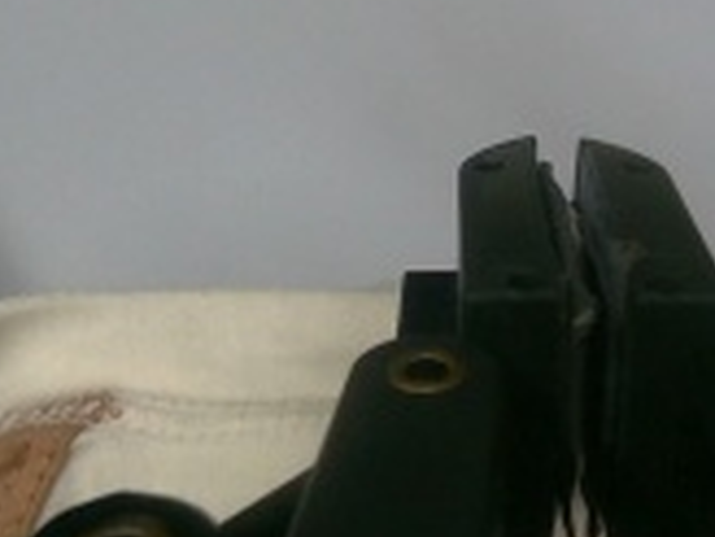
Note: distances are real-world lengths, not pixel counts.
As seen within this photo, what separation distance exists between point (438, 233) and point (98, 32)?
4.64 inches

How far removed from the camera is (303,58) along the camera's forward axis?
255 mm

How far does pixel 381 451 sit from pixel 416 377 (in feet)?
0.035

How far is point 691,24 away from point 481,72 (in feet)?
0.192

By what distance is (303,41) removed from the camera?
10.16 inches

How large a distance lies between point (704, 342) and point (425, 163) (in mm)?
159

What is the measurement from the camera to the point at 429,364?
7.8cm

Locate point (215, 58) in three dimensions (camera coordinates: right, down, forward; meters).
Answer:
(-0.038, -0.057, 0.259)

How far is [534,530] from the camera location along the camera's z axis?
8.2 centimetres

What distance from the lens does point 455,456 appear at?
6.6cm

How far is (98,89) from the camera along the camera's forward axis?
26.0 centimetres

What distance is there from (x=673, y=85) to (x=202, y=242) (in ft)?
0.408

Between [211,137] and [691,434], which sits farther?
[211,137]

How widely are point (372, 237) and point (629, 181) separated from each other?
126 mm

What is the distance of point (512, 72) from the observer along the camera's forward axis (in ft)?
0.799

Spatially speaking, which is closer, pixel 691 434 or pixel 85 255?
pixel 691 434

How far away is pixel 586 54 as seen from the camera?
0.796ft

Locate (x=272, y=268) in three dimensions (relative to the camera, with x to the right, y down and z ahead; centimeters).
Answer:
(-1.9, -0.1, 22.6)

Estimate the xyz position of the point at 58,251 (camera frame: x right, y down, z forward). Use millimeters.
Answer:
(-71, -5, 237)

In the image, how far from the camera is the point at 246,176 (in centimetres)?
23.9
